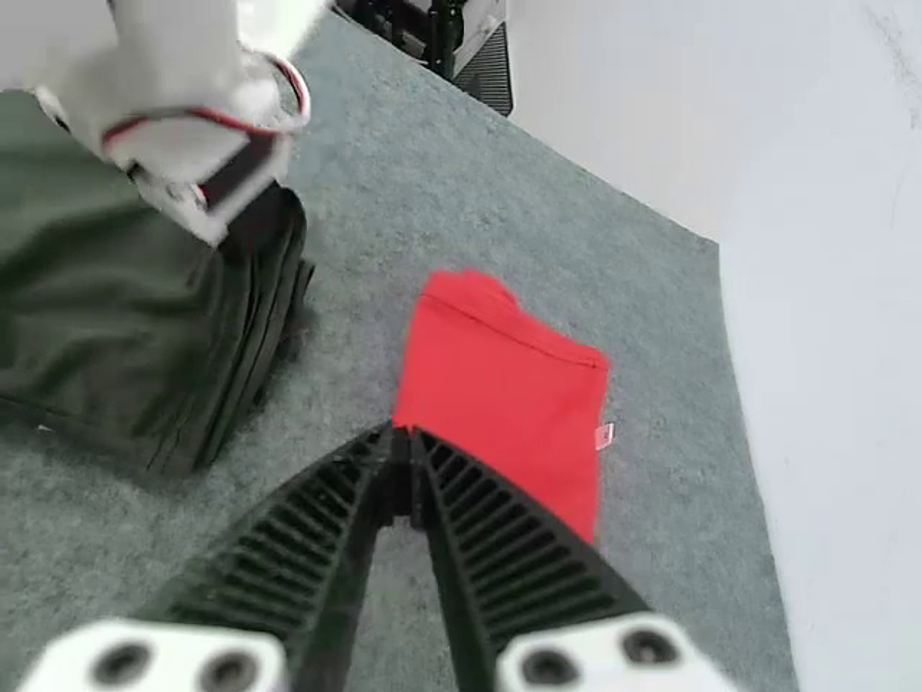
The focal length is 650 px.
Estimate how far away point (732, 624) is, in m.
0.492
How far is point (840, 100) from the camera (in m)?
0.644
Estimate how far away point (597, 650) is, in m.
0.074
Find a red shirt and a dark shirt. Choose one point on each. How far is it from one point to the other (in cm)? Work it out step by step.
Red shirt: at (497, 397), depth ≈ 41.8 cm
Dark shirt: at (117, 332), depth ≈ 32.2 cm
Offset across the image ≈ 19.7 cm
Depth offset = 41.8 − 32.2 = 9.6 cm
Distance = √(offset across the image² + depth offset²) = √(19.7² + 9.6²) = 21.9 cm
